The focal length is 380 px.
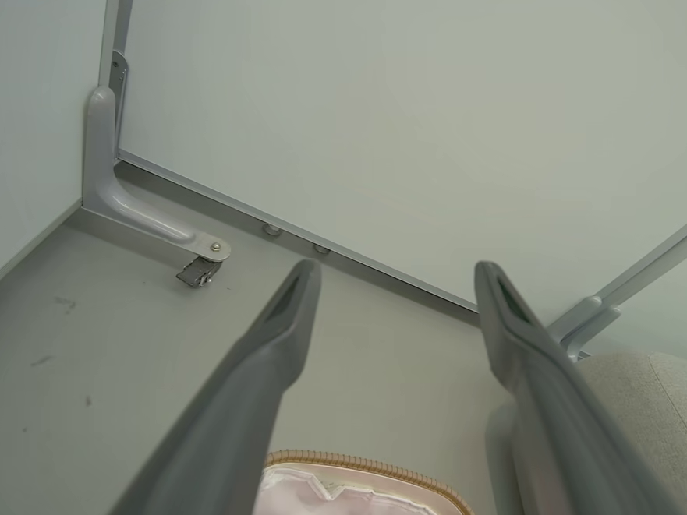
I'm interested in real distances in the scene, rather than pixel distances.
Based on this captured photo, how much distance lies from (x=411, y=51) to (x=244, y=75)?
0.23 m

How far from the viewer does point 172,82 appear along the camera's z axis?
558mm

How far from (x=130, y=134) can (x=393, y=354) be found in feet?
1.91

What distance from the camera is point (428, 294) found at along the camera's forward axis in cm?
88.7

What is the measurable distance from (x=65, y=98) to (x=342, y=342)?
0.51 m

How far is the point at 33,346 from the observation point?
484 millimetres

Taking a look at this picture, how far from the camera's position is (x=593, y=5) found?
423 mm

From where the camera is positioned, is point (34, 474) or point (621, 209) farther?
point (621, 209)

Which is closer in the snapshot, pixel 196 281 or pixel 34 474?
pixel 34 474

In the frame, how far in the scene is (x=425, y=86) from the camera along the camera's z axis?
520mm

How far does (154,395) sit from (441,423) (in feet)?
1.50

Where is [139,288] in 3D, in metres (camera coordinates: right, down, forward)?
(-0.301, 0.046, 0.593)

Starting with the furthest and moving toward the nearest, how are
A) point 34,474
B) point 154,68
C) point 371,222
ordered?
point 371,222, point 154,68, point 34,474

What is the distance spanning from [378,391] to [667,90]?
2.112 feet

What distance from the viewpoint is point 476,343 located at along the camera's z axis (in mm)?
840

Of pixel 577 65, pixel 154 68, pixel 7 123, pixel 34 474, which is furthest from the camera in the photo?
pixel 154 68

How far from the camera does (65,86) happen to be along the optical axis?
1.316 ft

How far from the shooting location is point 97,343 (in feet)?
1.70

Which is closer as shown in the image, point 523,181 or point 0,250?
point 0,250

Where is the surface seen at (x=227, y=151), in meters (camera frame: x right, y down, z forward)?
(-0.184, -0.171, 0.624)

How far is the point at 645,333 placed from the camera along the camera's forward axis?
817mm

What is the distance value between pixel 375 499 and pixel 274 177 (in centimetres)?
49.1

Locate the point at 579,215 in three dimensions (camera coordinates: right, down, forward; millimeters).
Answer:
(423, -76, 629)
